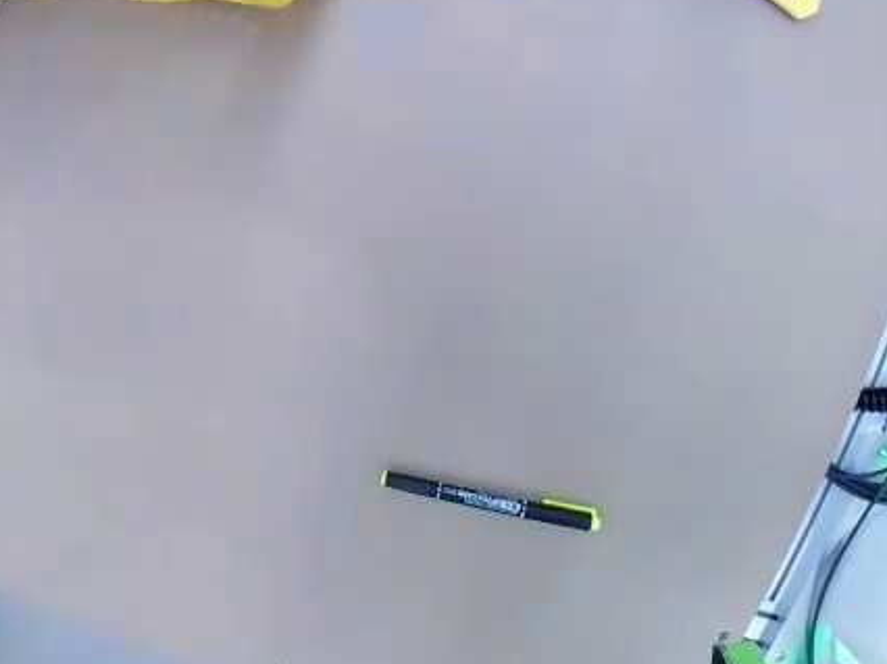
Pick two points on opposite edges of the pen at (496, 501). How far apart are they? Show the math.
Physical span ≈ 13.5 cm
Endpoints: (379, 480), (600, 521)
Span in pixels = √((600 − 379)² + (521 − 480)²) = 225 px
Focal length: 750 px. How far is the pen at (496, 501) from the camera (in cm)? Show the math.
Depth = focal length × physical span ÷ span in pixels = 750 × 13.5 ÷ 225 = 45.0 cm
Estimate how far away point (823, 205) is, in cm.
39.0
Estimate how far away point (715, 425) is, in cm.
43.4
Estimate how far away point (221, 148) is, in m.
0.39
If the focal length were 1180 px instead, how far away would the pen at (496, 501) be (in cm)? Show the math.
Depth = focal length × physical span ÷ span in pixels = 1180 × 13.5 ÷ 225 = 70.8 cm
